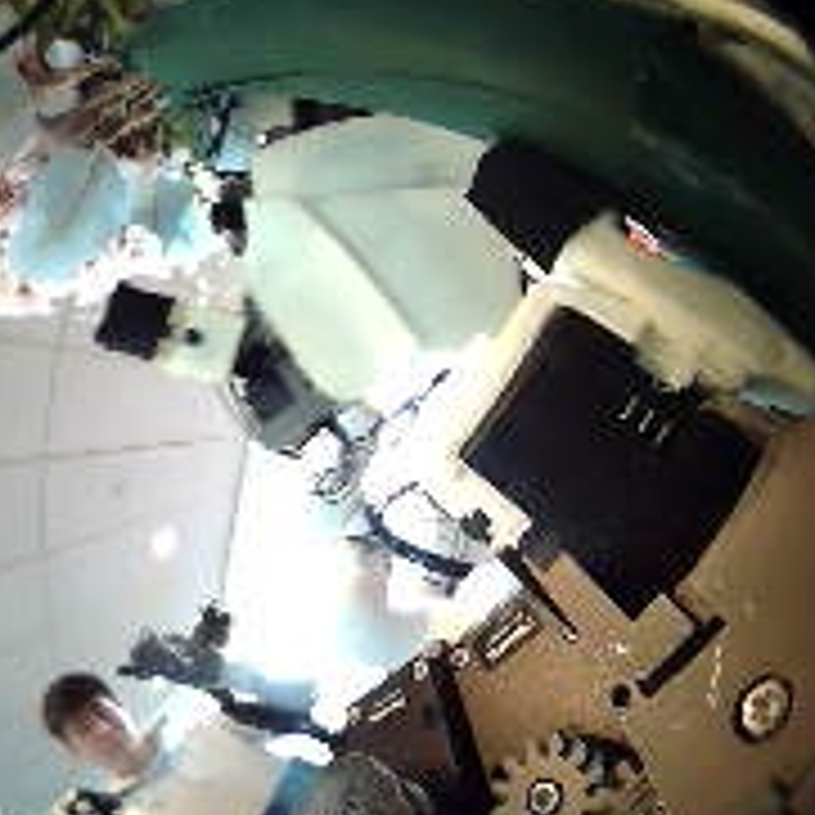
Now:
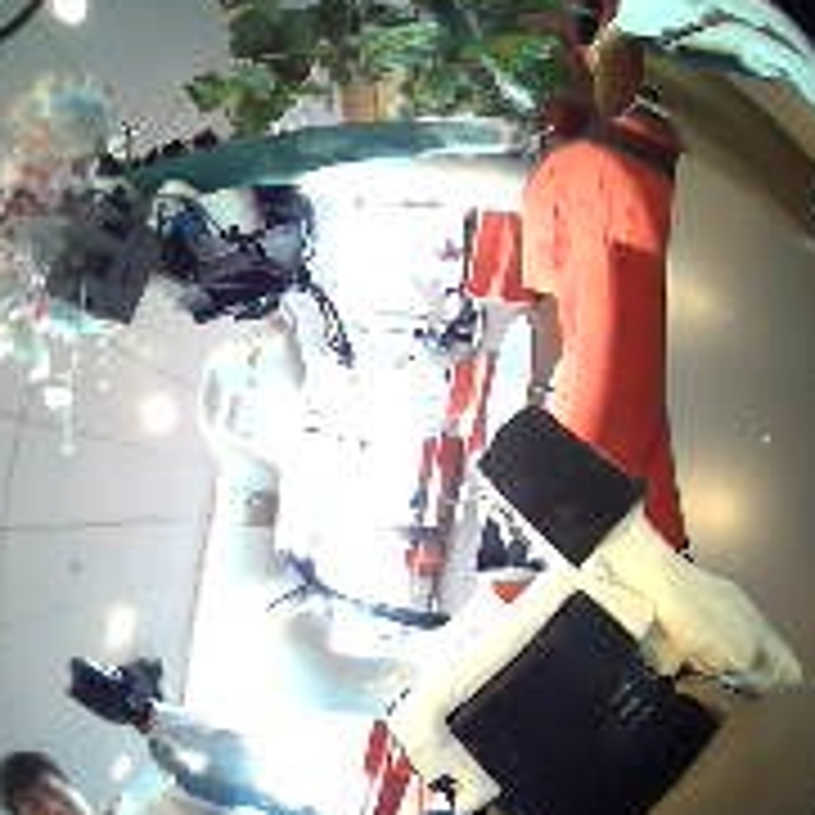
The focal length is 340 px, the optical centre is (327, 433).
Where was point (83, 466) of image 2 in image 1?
[123, 388]
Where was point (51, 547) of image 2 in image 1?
[95, 471]
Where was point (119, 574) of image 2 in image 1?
[161, 494]
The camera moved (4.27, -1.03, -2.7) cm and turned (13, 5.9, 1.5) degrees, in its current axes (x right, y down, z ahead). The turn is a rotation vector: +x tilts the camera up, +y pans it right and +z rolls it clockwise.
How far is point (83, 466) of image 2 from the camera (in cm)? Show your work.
Same point in image 1: (123, 388)
Lens distortion: too large to triangulate
Depth ≈ 173.0 cm
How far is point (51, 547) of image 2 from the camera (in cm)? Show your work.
Same point in image 1: (95, 471)
Lens distortion: too large to triangulate
Depth ≈ 152.0 cm
